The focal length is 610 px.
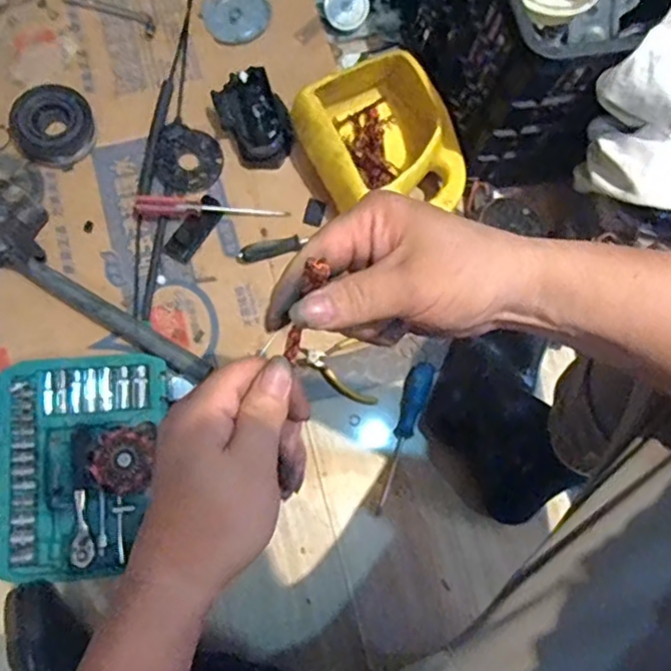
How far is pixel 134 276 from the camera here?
78.6cm

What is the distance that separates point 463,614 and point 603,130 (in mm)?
607

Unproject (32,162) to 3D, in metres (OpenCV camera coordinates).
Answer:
(-0.412, -0.234, 0.814)

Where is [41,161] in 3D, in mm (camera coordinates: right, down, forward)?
(-400, -236, 815)

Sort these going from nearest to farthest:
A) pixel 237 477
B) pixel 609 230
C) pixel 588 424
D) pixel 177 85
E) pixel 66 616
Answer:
pixel 237 477, pixel 588 424, pixel 66 616, pixel 609 230, pixel 177 85

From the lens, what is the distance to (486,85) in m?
0.759

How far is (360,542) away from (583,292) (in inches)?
20.26

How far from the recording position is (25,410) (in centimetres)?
70.5

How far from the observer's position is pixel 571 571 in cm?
38.3

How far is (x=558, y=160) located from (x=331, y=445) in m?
0.488

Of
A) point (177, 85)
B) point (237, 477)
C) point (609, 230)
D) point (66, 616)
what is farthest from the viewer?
point (177, 85)

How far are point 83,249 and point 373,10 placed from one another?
1.862ft

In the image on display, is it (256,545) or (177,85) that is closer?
(256,545)

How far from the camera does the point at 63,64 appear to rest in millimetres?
868

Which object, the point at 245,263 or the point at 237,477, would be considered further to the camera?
the point at 245,263

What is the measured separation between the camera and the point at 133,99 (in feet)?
2.804

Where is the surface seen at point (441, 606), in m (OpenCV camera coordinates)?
(0.126, 0.323, 0.720)

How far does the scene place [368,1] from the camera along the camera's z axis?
0.913m

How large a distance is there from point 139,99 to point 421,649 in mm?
809

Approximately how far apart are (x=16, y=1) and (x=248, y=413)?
91.2cm

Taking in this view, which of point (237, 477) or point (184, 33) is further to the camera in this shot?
point (184, 33)

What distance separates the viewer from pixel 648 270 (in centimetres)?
30.3

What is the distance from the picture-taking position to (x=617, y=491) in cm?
39.6
